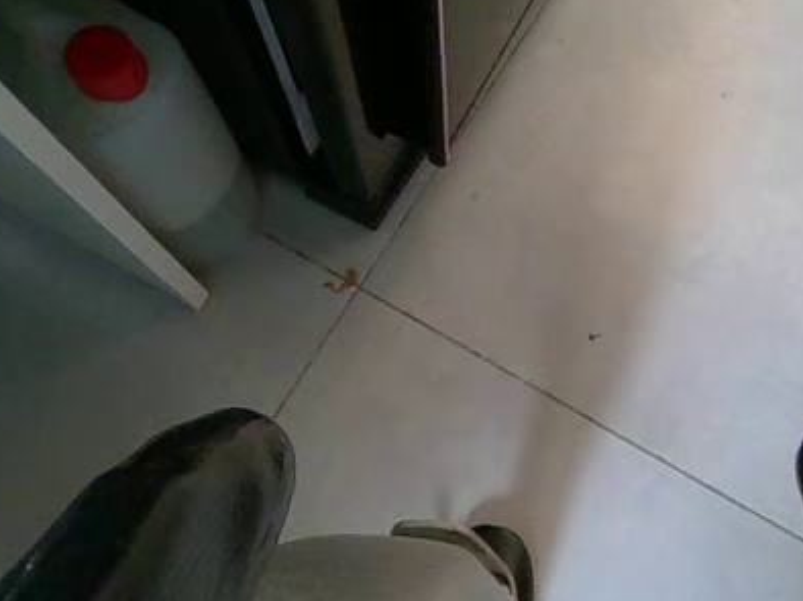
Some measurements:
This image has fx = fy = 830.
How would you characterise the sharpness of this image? The image is somewhat soft and lacks fine detail.
Check whether the red cap near 106,96 measures more than 1 inch from side to side. Yes.
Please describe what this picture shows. The picture looks down at a pale tiled floor with a small brownish object and a dark speck on it, a whitish container with a red cap beside dark furniture at the upper left, and dark, rounded shapes along the bottom edge.
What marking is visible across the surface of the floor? Thin dark lines cross one another on the floor, dividing it into large tiles.
